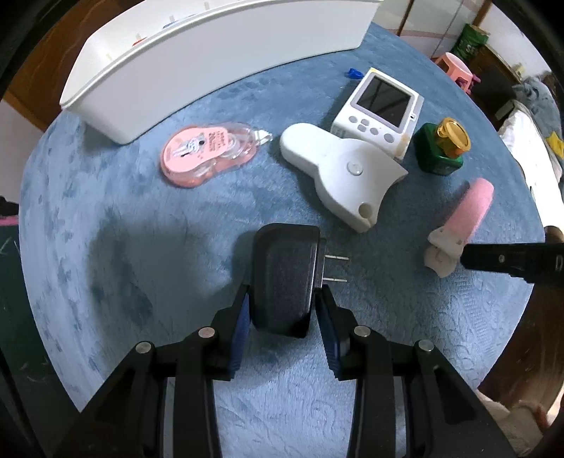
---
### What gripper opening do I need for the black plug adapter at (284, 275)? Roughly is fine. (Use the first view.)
3 cm

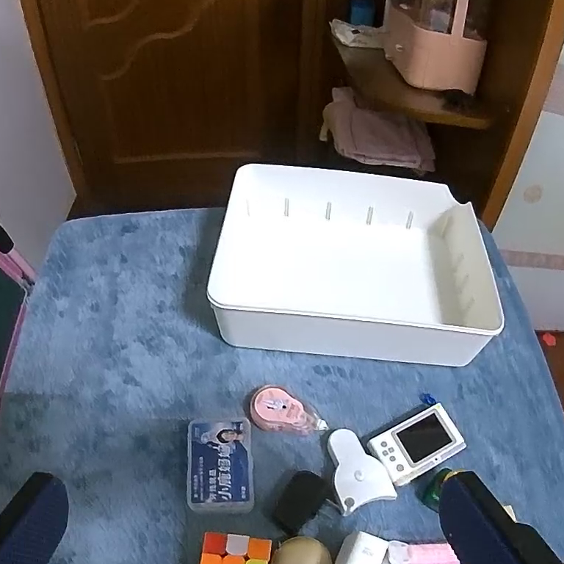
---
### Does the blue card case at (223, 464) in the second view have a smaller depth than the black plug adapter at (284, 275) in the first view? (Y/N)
N

